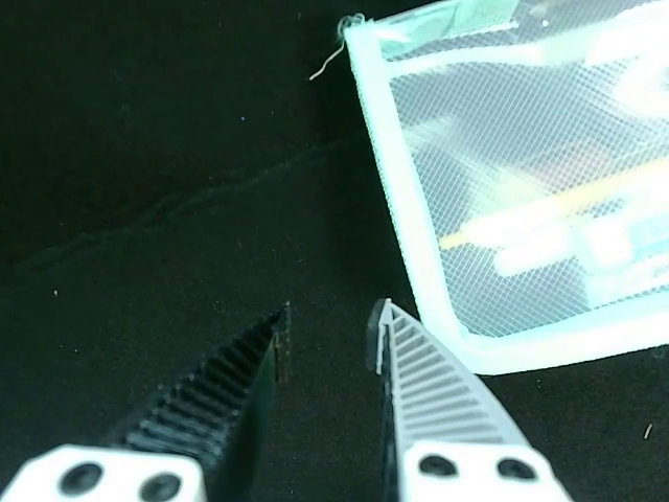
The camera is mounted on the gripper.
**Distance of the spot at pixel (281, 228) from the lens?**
About 201 mm

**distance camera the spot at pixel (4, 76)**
About 195 mm

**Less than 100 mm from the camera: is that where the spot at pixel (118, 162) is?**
No

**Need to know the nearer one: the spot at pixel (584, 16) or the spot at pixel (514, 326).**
The spot at pixel (584, 16)

